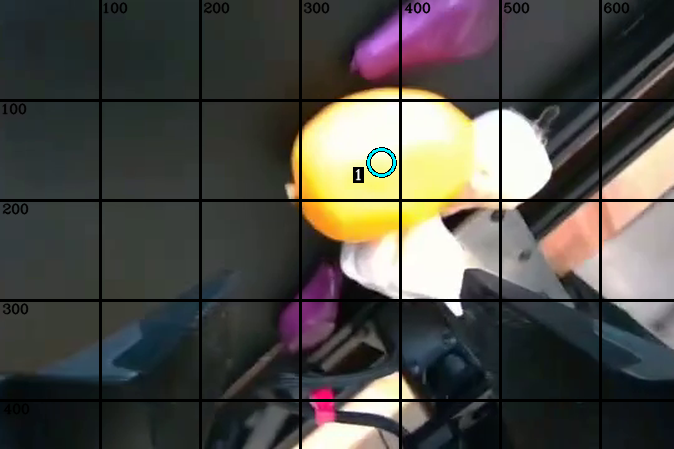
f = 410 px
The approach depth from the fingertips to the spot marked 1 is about 5cm.
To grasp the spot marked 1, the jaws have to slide right.
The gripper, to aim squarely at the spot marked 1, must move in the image up.
